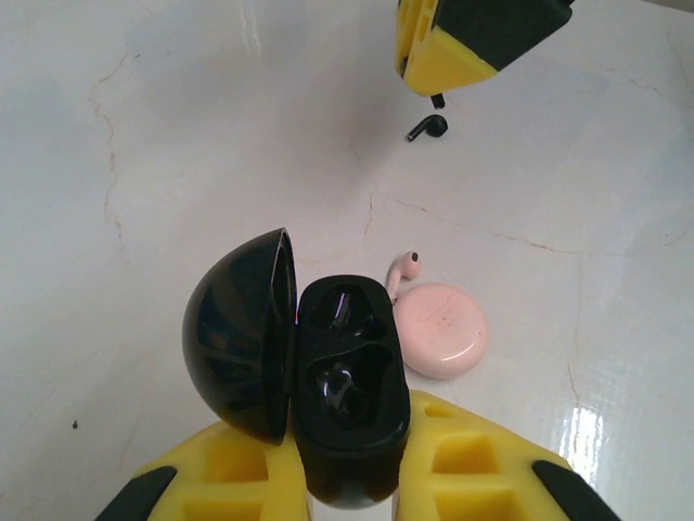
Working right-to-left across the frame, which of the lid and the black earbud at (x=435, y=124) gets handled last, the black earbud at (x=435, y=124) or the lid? the lid
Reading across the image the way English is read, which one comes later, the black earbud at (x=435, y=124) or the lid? the black earbud
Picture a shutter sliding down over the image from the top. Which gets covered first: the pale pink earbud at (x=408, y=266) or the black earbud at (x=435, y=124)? the black earbud
